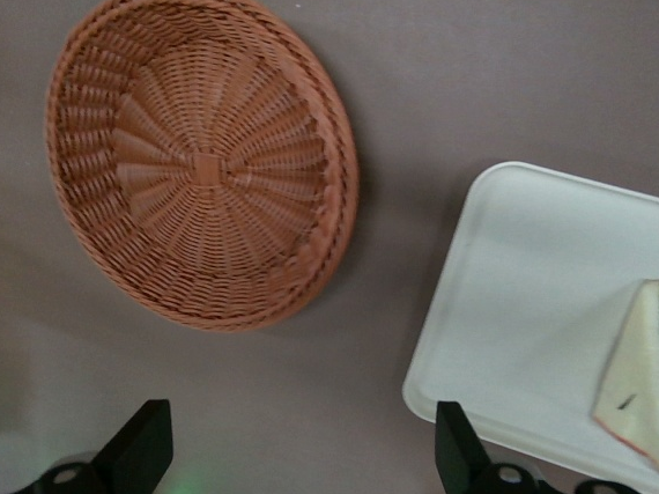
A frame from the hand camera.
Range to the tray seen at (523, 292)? 0.390 m
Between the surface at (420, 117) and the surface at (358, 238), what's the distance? 0.119 m
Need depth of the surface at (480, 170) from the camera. 0.371 m
